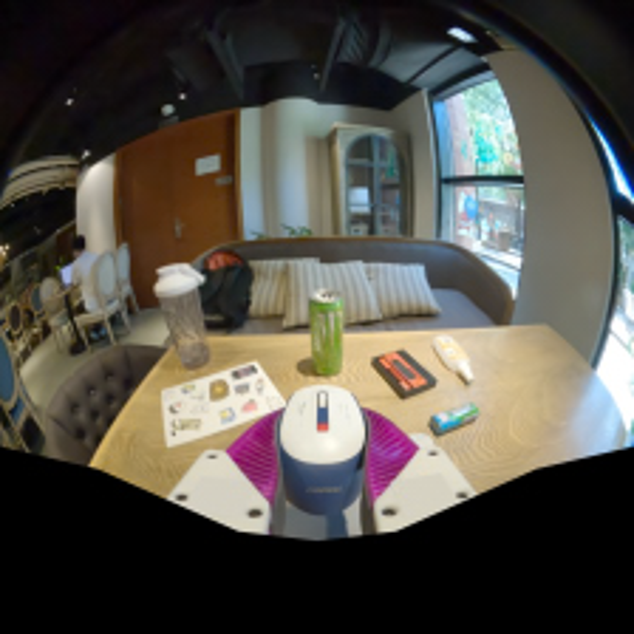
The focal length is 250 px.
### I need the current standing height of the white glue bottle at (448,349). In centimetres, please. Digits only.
1.8

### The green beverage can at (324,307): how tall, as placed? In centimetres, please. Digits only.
14.9

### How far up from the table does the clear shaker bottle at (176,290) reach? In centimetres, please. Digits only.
20.9

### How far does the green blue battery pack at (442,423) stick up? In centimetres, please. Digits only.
2.1

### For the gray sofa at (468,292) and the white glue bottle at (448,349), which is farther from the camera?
gray sofa

